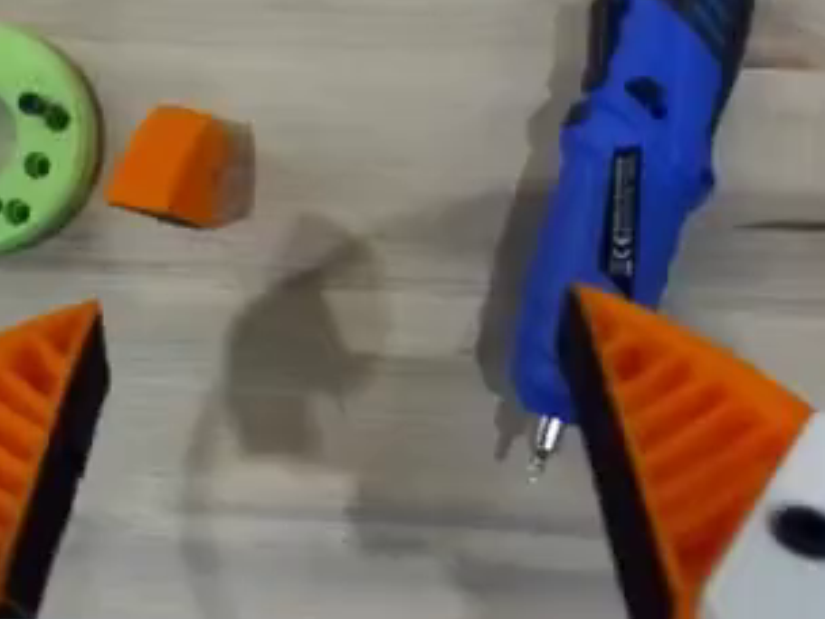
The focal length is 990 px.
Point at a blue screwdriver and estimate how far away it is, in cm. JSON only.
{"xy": [668, 25], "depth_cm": 33.9}
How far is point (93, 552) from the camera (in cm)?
38.7
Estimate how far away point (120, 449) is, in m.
0.387
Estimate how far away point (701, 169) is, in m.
0.342
